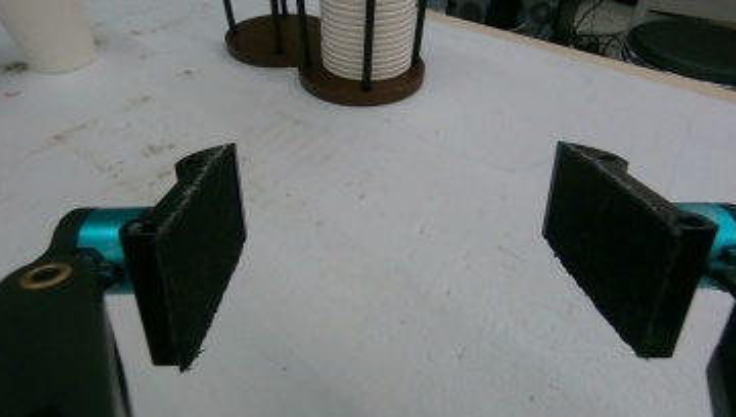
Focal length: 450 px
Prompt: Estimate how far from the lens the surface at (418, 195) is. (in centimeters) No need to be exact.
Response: 27 centimeters

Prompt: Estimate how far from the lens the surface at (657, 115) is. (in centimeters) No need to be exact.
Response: 34 centimeters

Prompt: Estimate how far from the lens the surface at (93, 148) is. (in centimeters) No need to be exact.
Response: 30 centimeters

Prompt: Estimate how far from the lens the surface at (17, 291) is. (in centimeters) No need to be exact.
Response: 6 centimeters

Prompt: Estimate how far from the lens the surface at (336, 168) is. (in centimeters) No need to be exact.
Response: 29 centimeters

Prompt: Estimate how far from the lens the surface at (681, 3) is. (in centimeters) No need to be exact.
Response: 151 centimeters

